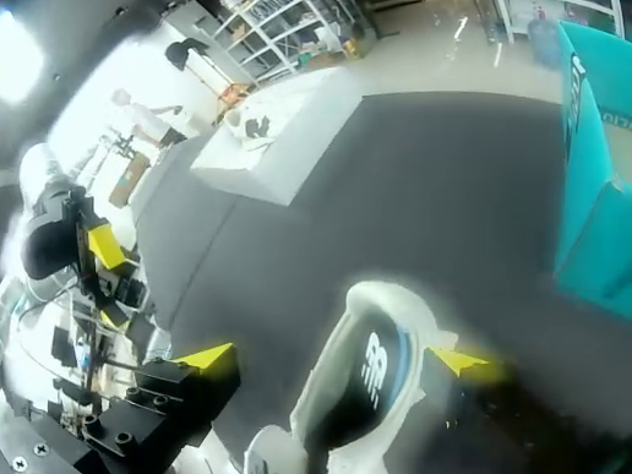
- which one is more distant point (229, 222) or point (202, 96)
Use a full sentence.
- Comparing point (229, 222) with point (202, 96), the object at greater depth is point (202, 96).
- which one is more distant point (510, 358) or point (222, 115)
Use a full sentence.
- Comparing point (510, 358) with point (222, 115), the object at greater depth is point (222, 115).
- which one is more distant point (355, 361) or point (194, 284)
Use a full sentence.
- Comparing point (355, 361) with point (194, 284), the object at greater depth is point (194, 284).
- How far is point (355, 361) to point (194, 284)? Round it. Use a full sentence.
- The distance separating point (355, 361) and point (194, 284) is roughly 46 centimetres.
